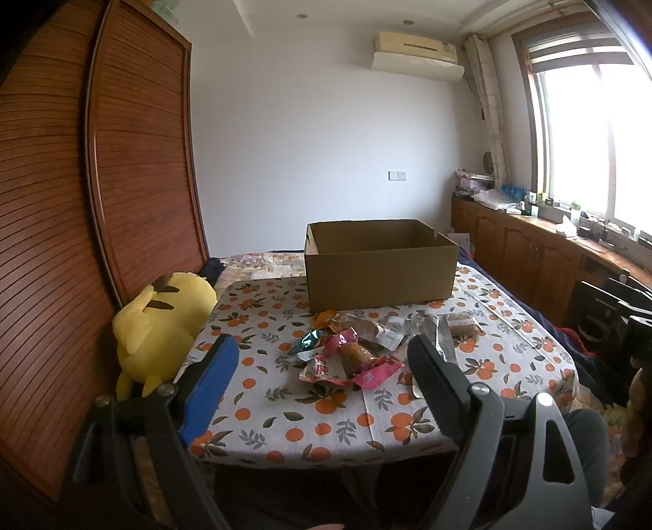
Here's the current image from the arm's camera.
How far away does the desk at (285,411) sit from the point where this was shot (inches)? 11 inches
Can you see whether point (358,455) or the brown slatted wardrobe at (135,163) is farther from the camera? the brown slatted wardrobe at (135,163)
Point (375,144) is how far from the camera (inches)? 79 inches
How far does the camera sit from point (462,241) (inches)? 79 inches
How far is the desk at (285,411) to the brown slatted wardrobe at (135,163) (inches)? 36 inches
